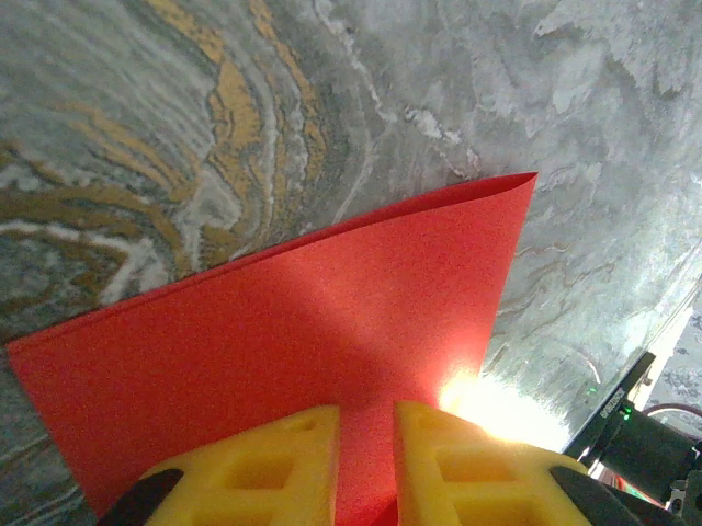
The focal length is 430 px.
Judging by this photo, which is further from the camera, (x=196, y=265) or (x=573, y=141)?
(x=573, y=141)

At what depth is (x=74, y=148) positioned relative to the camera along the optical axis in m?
0.04

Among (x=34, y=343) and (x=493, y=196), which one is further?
(x=493, y=196)

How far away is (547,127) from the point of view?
0.347 ft

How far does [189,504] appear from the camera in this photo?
0.183 ft

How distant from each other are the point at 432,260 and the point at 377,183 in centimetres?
2.3

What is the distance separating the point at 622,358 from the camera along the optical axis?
13.63 inches

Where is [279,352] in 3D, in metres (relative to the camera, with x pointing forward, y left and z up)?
(0.070, 0.013, -0.014)

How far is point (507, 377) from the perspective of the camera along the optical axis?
0.16 meters

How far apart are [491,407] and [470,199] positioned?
0.354 feet

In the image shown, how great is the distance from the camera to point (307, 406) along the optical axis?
81 mm

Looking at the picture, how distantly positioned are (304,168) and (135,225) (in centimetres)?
2.4

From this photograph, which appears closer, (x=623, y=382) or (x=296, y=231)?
(x=296, y=231)

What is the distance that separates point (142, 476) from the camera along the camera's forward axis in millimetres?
62

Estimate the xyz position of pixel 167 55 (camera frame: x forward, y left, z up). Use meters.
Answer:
(0.044, 0.020, 0.022)

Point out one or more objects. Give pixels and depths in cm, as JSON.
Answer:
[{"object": "sheet", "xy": [308, 330], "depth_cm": 7.3}]

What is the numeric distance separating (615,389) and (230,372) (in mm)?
433

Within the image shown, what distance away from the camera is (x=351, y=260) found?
0.07m
